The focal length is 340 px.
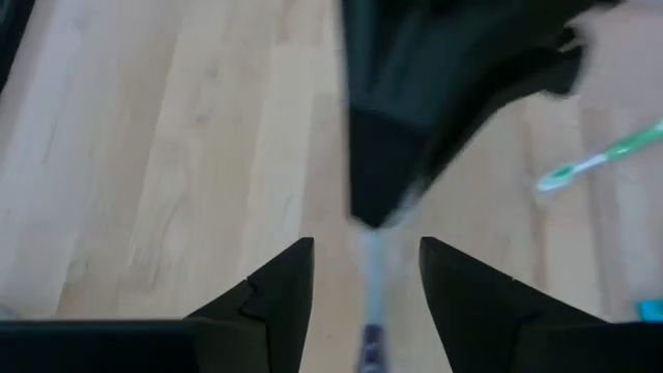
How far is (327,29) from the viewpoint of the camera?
1.058 feet

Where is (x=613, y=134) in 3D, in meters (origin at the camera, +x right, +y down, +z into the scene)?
(0.240, -0.048, 0.285)

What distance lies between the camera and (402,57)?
89mm

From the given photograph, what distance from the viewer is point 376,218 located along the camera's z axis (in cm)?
10.3

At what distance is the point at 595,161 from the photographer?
0.28 meters

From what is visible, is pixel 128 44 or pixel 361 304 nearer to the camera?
pixel 361 304

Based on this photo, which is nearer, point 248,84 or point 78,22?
point 248,84

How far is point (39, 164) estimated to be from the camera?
297mm

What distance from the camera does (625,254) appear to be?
26.0cm

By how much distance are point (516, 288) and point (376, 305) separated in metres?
0.20

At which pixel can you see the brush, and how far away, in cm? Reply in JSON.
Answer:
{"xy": [371, 280], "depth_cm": 26.2}

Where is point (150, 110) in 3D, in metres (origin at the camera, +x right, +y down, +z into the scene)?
(-0.169, -0.073, 0.307)

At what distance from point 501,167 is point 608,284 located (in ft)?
0.39

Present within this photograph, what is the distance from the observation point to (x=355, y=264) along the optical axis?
266mm

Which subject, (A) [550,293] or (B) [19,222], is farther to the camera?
(B) [19,222]

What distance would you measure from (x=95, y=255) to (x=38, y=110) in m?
0.15

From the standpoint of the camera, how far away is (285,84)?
309 mm

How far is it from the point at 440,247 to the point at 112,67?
1.172 feet
